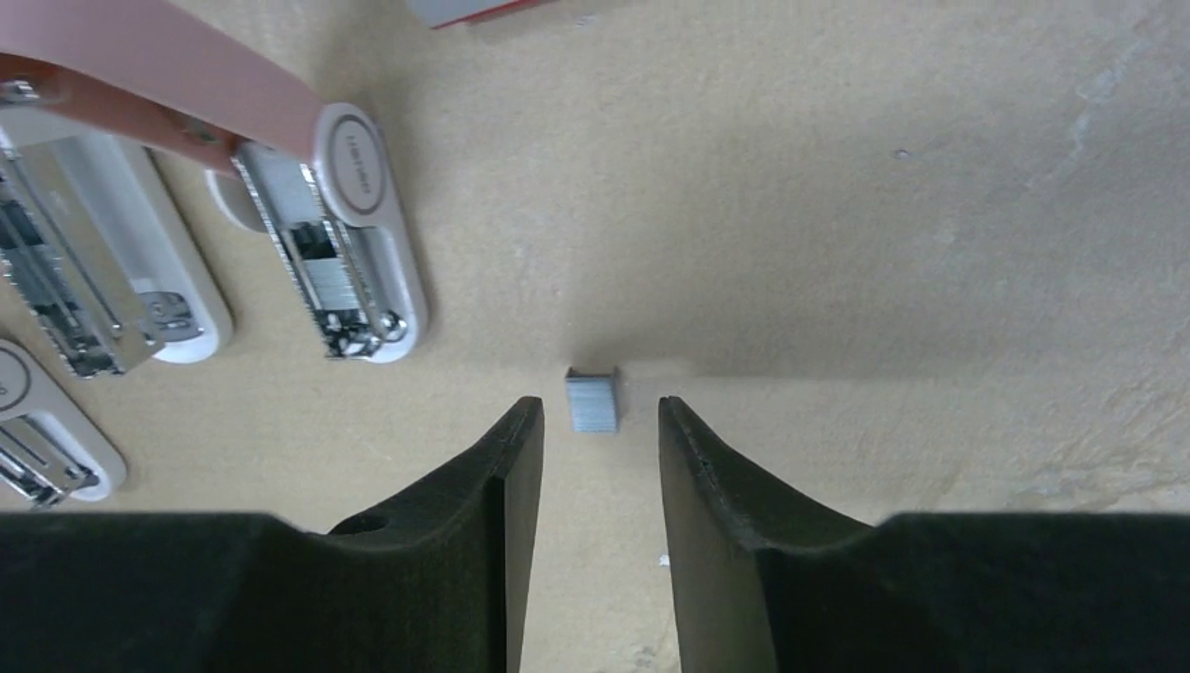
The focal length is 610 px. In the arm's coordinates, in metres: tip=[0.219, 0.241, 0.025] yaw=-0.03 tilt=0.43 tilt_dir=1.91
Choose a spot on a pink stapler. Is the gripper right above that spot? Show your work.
Pink stapler: pixel (121, 66)
Spot straight below the gripper: (609, 378)
Offset right in the image ≈ -0.055 m
Offset up in the image ≈ 0.079 m
Image right, in the arm's axes = (cos(yaw), sin(yaw)) = (cos(-0.03), sin(-0.03)) = (1.000, -0.030)
Image up, in the arm's axes = (-sin(yaw), cos(yaw)) = (0.030, 1.000)
Move = offset right * image right + offset up * image up = -0.055 * (1.000, -0.030) + 0.079 * (0.030, 1.000) = (-0.053, 0.081) m
New position = tip + move = (0.219, 0.241) + (-0.053, 0.081) = (0.166, 0.322) m
Distance to move = sqrt((-0.053)^2 + 0.081^2) = 0.097 m
Lined up (within 0.02 m)? 0.097 >= 0.02, so no
